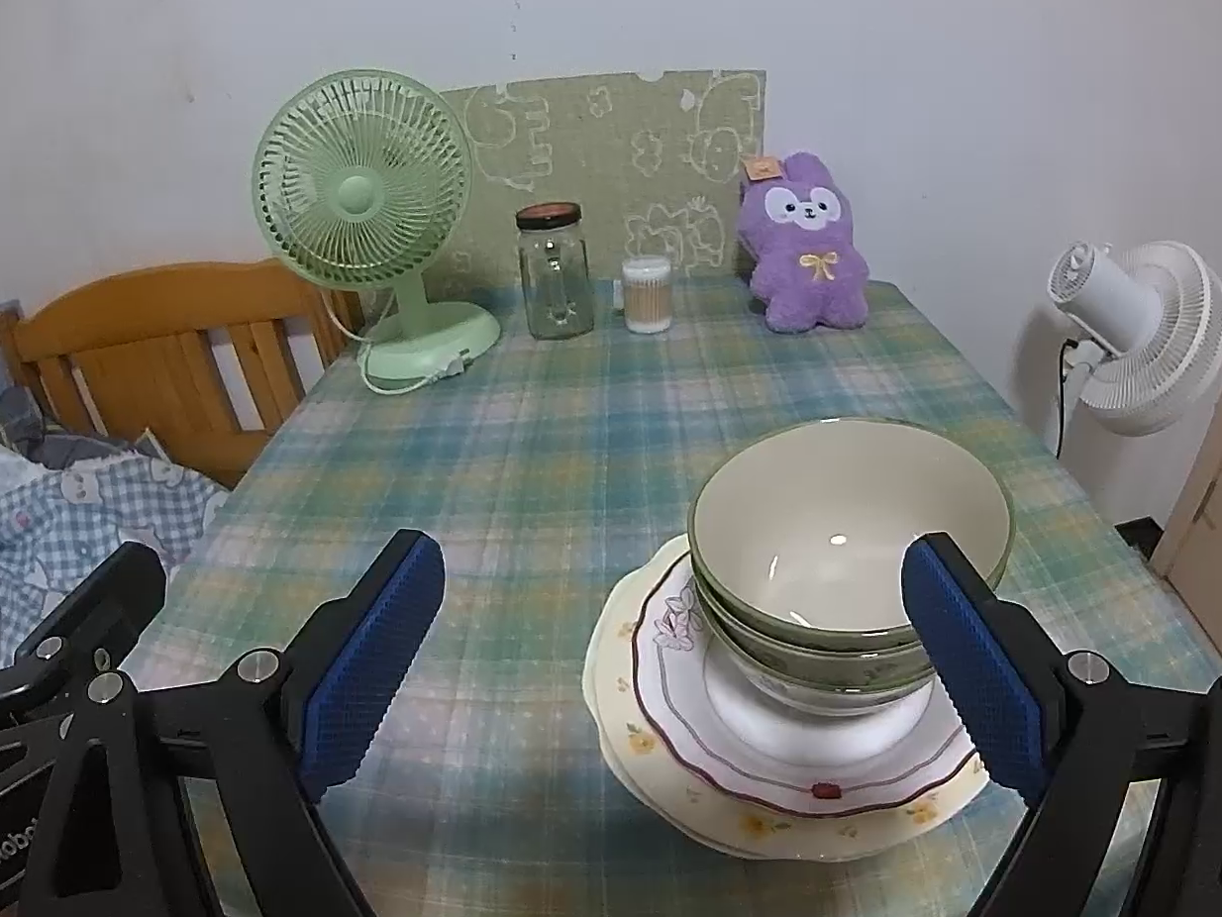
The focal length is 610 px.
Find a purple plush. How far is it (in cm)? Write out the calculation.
Location: (793, 220)
Edges: (754, 257), (852, 234)
Apparent span = √((852 − 754)² + (257 − 234)²) = 101 px
Actual span ≈ 11.5 cm
Depth = focal length × actual span / apparent span = 610 × 11.5 / 101 = 69.5 cm
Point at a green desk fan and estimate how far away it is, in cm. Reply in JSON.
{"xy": [364, 162], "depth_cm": 46.4}
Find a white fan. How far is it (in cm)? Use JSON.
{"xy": [1151, 310], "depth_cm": 62.5}
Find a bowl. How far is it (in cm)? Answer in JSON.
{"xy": [804, 524], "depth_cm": 25.7}
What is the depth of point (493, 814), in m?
0.22
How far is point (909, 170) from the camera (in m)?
0.74
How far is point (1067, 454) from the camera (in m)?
1.02
